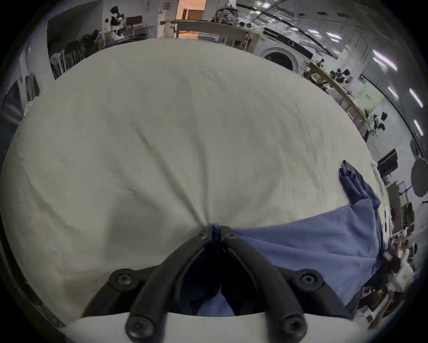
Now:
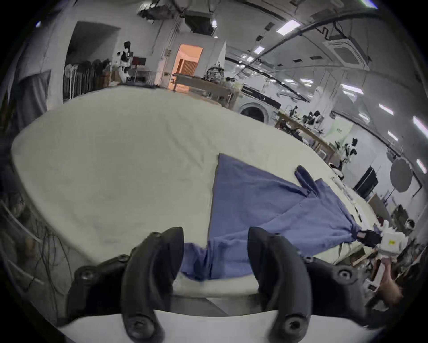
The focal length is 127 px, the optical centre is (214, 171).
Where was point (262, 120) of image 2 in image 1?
[290, 68]
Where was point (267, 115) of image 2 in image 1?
[296, 64]
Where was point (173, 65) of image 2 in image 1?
[176, 17]
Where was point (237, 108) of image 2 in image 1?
[259, 53]
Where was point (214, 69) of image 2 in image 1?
[225, 10]
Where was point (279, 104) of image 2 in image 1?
[310, 54]
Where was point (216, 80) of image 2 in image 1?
[228, 21]
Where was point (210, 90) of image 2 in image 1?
[223, 35]
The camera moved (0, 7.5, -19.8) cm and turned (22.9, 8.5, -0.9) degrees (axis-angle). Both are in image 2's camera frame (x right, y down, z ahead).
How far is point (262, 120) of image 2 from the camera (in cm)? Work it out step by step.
Match in image 1: (290, 68)
Lens distortion: too large to triangulate
Depth by eye ~ 159.1 cm
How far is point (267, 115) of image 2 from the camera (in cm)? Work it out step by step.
Match in image 1: (296, 64)
Lens distortion: too large to triangulate
Depth by eye ~ 152.2 cm
